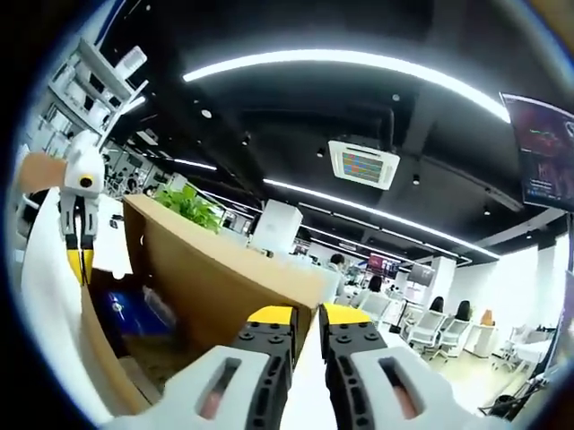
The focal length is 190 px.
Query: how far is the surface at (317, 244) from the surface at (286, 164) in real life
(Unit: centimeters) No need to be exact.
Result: 228 centimeters
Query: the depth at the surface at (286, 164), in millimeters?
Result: 3724 millimeters
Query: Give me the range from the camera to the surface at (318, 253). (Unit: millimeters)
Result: 4877 millimeters
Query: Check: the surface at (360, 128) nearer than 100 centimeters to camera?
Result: no
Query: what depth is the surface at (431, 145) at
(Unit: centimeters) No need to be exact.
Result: 194 centimeters
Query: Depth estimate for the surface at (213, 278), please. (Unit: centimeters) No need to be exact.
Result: 19 centimeters
